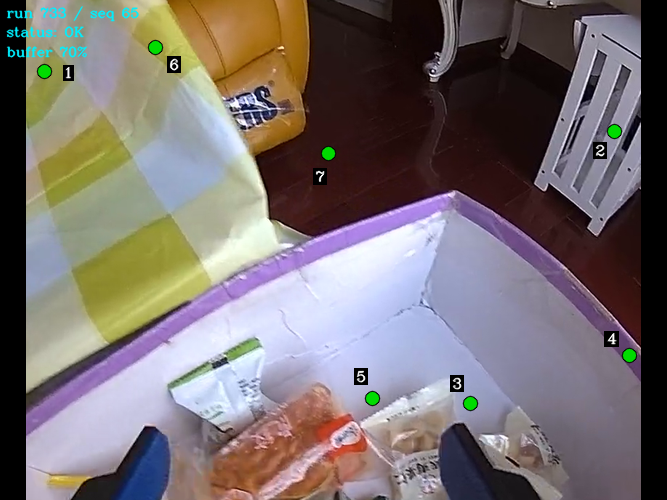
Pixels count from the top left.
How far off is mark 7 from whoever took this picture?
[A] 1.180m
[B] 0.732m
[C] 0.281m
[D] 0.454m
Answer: A
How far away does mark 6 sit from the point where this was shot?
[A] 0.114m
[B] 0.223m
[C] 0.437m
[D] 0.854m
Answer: B
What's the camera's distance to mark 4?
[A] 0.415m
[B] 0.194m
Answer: B
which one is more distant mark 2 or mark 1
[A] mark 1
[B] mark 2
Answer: B
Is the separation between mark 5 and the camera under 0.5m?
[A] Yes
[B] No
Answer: A
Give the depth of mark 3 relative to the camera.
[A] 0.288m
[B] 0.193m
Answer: A
